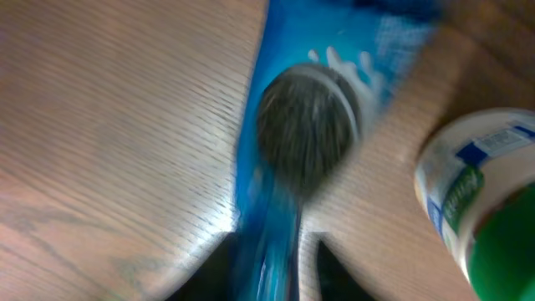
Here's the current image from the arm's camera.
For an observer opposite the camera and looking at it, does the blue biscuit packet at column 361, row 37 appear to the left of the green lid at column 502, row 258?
no
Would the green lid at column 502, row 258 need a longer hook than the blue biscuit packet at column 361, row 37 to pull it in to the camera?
no
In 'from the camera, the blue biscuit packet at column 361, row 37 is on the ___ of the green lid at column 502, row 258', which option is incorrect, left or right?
right
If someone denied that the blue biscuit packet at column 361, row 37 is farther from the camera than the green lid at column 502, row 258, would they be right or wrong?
wrong
